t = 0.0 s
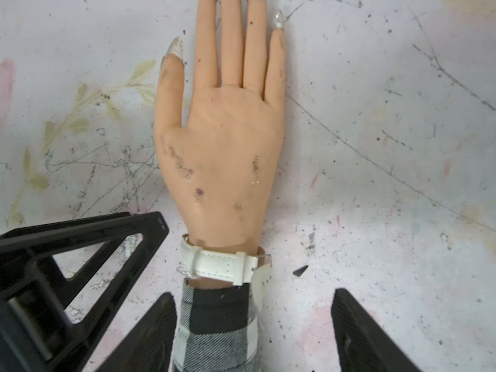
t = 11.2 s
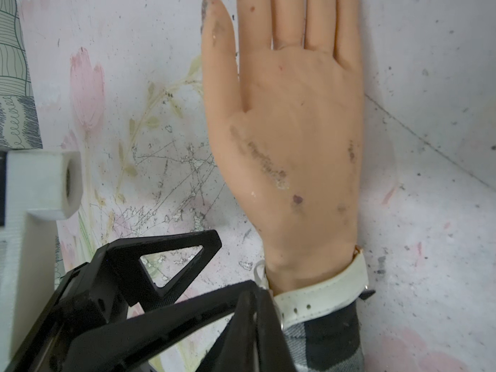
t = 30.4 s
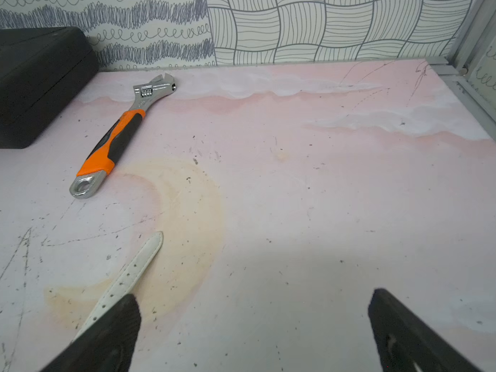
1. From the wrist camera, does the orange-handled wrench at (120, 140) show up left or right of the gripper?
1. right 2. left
2.
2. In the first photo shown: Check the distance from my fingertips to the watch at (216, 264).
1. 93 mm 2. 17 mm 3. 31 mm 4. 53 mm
4.
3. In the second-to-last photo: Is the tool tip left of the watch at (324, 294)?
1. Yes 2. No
1.
